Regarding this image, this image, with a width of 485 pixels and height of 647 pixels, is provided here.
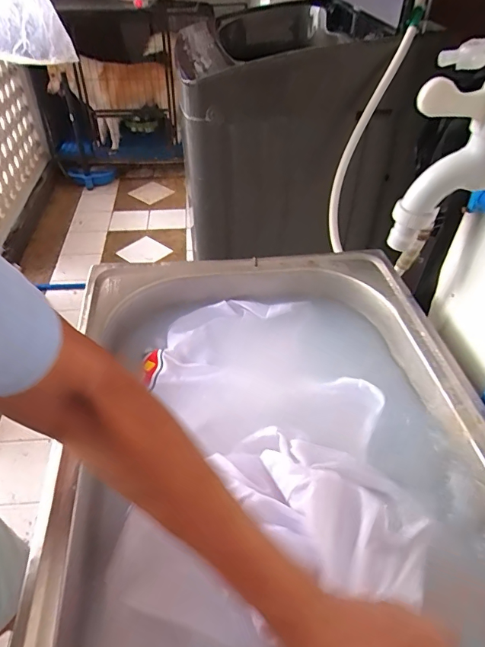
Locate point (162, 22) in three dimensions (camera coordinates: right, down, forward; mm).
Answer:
(-424, -1593, 2272)

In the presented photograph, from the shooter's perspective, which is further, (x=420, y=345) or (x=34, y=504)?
(x=34, y=504)

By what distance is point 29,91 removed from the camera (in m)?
2.17

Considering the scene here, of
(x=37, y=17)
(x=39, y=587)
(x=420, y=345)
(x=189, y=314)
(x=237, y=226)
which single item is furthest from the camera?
(x=37, y=17)

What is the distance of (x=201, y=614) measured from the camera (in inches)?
12.95

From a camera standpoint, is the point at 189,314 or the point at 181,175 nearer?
the point at 189,314

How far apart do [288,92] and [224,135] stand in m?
0.20

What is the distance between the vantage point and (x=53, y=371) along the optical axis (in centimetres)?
28.1

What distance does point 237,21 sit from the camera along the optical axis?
3.512ft

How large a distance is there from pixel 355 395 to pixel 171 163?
227.9cm

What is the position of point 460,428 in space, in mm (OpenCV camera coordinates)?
(206, 100, 409)

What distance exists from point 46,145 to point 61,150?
76 millimetres

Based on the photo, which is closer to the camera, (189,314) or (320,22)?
(189,314)

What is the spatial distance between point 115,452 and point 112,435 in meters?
0.01

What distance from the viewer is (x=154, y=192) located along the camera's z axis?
2352 mm

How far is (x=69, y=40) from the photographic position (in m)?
1.73

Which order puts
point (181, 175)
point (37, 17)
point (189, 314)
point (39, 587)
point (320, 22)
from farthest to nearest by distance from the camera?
point (181, 175) → point (37, 17) → point (320, 22) → point (189, 314) → point (39, 587)

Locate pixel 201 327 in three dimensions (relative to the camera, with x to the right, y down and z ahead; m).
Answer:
(-0.053, 0.006, 0.551)

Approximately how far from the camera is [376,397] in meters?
0.47

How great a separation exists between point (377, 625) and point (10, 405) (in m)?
0.27

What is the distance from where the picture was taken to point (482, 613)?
33.7 cm

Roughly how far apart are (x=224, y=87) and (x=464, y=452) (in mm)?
971

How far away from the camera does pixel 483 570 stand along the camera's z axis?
1.168ft
